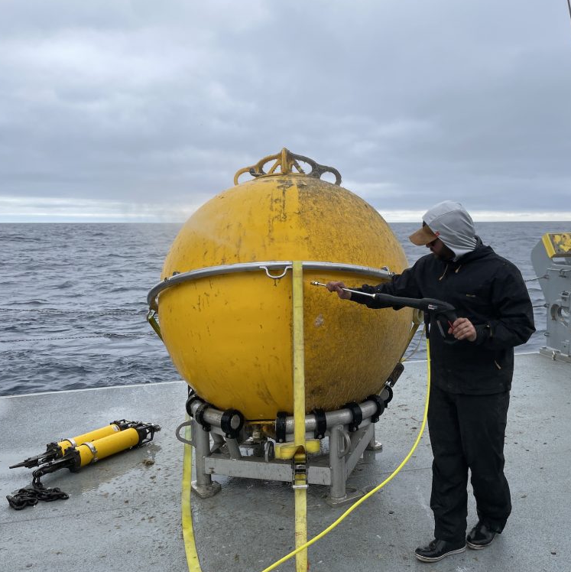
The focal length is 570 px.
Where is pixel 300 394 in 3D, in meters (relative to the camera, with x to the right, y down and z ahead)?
(0.07, 0.50, 2.65)

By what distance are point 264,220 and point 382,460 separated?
1986 mm

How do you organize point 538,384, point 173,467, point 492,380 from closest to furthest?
point 492,380
point 173,467
point 538,384

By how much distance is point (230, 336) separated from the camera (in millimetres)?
2808

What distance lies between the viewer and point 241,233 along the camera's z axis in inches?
112

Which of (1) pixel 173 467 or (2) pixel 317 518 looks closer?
(2) pixel 317 518

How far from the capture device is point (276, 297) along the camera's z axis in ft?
8.92

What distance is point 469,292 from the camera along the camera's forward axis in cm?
254

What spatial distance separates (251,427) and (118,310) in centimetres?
1091

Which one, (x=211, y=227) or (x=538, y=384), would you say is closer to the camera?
(x=211, y=227)

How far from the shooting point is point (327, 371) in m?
2.87

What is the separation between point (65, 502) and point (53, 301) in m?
13.6

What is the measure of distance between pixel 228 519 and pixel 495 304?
5.92ft

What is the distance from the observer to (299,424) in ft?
8.72

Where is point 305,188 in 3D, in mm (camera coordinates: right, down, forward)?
(106, -518, 3021)

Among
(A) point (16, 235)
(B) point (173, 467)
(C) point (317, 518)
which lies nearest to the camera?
(C) point (317, 518)

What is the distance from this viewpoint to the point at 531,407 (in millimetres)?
4785

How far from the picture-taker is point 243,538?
9.46 feet

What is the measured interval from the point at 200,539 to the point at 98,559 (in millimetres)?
492

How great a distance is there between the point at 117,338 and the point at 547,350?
7.71m

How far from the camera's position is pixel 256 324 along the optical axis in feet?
9.00

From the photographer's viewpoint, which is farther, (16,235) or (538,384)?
(16,235)

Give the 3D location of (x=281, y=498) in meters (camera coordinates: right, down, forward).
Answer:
(-0.02, 1.25, 3.34)
